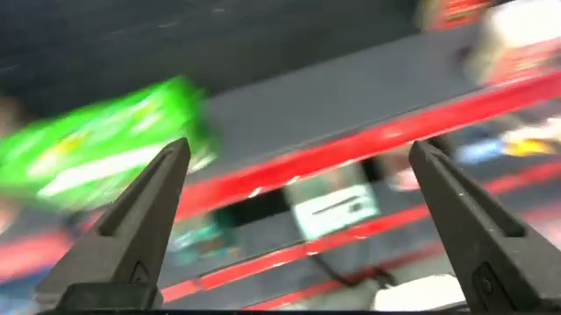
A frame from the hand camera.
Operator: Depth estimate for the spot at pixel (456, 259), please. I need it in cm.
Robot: Around 9.5 cm.
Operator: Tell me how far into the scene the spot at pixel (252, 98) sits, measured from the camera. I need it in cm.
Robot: It's roughly 41.7 cm from the lens.
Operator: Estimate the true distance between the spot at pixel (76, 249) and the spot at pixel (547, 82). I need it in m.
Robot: They're about 0.490 m apart.
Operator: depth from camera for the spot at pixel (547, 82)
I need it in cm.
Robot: The camera is 34.8 cm from the spot at pixel (547, 82).
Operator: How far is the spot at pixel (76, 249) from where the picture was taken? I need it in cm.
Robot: Close to 7.5 cm.
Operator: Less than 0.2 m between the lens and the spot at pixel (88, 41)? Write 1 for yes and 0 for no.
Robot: 0
